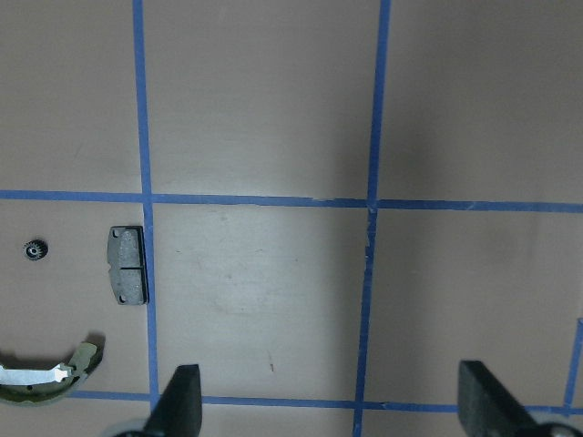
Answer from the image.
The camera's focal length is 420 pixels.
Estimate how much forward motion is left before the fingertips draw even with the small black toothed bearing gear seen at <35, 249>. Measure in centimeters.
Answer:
About 29.6 centimeters
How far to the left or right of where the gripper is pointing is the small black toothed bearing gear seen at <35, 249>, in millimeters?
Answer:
Left 296 millimeters
